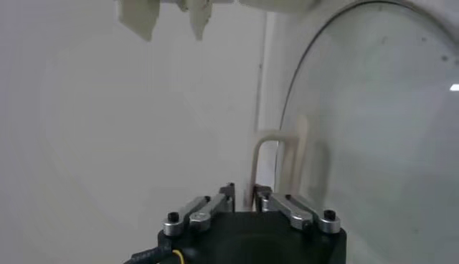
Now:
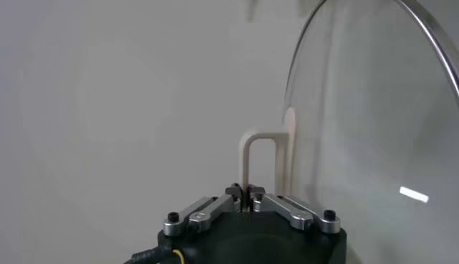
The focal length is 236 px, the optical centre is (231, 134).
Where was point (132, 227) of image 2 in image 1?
[70, 235]
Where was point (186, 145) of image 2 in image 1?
[126, 152]
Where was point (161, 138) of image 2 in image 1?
[100, 145]
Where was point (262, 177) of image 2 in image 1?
[202, 184]
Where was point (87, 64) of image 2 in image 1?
[20, 68]
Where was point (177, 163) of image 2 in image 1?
[117, 170]
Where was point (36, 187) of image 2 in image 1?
out of view
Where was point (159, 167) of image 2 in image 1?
[99, 174]
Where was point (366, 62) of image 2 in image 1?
[281, 79]
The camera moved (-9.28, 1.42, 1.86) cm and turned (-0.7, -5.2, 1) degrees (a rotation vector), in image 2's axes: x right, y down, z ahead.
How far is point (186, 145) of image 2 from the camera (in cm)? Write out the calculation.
Same point in image 1: (126, 152)
Lens distortion: small
Without the rotation = (126, 152) rotated by (0.7, 5.2, -1) degrees = (151, 150)
Shift in x = 151 − 186 = -35 px
Pixels from centre = 151 − 231 = -80 px
Depth = (focal length × move right − pixels from centre × move ahead) ÷ shift = (236 × (-9.28) − (-80) × 1.86) ÷ (-35) = (-2190.08 − (-148.8)) ÷ (-35) = -2041.28 ÷ (-35) = 58.3 cm
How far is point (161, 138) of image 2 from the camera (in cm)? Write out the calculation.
Same point in image 1: (100, 145)
Lens distortion: small
Without the rotation = (100, 145) rotated by (0.7, 5.2, -1) degrees = (127, 144)
Shift in x = 127 − 161 = -34 px
Pixels from centre = 127 − 231 = -104 px
Depth = (focal length × move right − pixels from centre × move ahead) ÷ shift = (236 × (-9.28) − (-104) × 1.86) ÷ (-34) = (-2190.08 − (-193.44)) ÷ (-34) = -1996.64 ÷ (-34) = 58.7 cm
